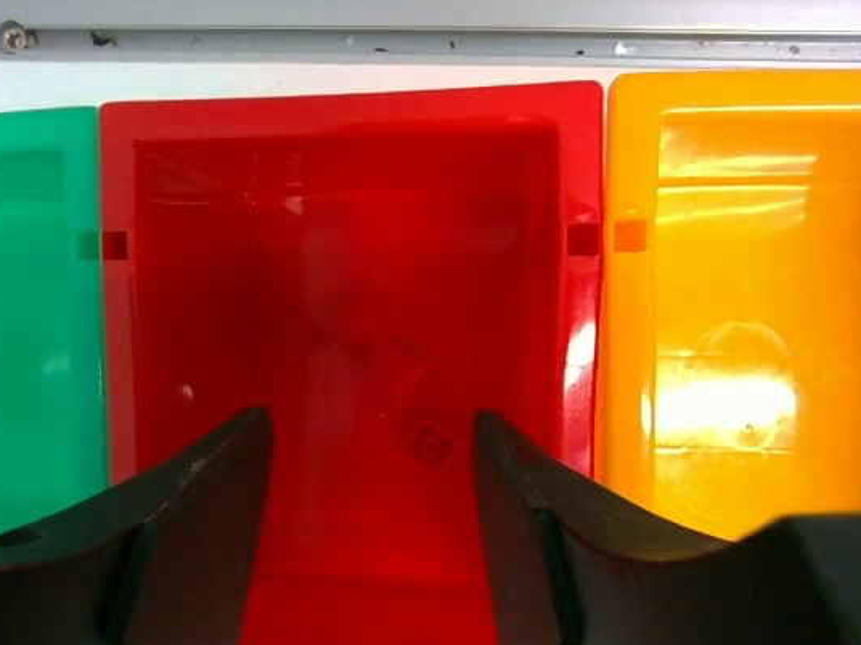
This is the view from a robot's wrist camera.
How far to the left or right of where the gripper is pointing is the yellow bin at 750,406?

Right: 4.9 inches

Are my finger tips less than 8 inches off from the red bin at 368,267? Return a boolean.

True

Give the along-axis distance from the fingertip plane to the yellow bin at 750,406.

1.3 inches

